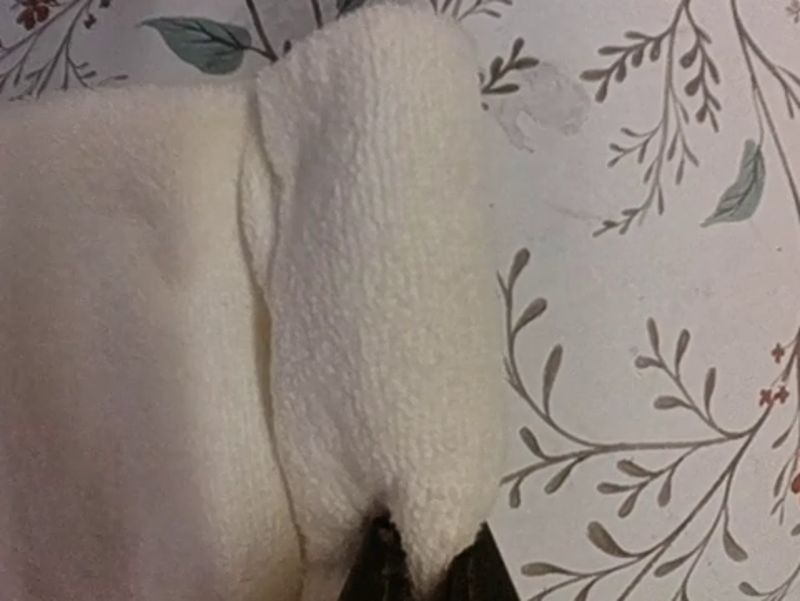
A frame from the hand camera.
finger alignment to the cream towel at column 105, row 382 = Left: 61 millimeters and up: 25 millimeters
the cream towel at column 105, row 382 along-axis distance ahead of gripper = 12 millimeters
